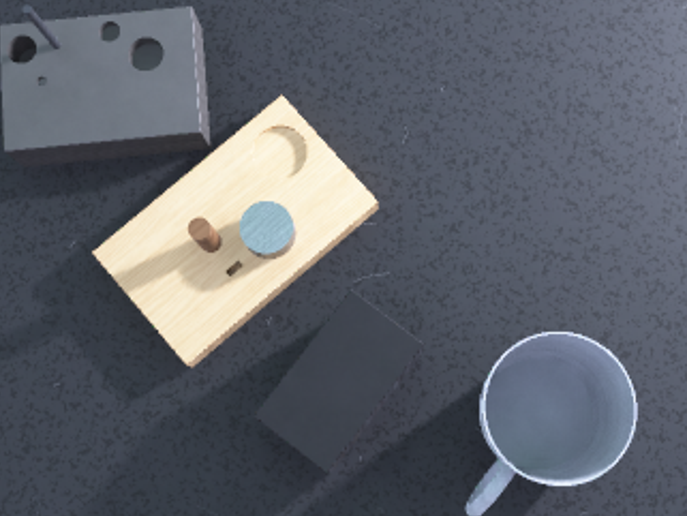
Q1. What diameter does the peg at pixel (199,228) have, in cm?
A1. 1.6 centimeters

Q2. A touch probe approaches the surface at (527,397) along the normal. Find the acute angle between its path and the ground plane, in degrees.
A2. 90 degrees

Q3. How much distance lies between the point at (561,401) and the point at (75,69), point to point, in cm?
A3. 42.9 centimeters

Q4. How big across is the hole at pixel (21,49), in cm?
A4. 2.2 centimeters

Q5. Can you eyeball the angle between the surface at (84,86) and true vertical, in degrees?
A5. 90 degrees

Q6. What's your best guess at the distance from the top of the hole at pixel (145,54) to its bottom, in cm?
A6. 1.1 centimeters

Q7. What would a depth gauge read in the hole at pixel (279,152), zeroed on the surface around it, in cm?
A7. 0.5 centimeters

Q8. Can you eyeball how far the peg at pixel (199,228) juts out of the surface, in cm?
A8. 4.3 centimeters

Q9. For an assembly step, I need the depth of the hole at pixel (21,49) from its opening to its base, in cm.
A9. 2.3 centimeters

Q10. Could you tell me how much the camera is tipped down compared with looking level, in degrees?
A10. 78 degrees

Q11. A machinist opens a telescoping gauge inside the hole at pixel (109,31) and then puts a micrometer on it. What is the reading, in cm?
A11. 1.6 centimeters

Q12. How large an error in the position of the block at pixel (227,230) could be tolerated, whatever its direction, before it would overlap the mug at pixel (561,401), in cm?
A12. 14.7 centimeters

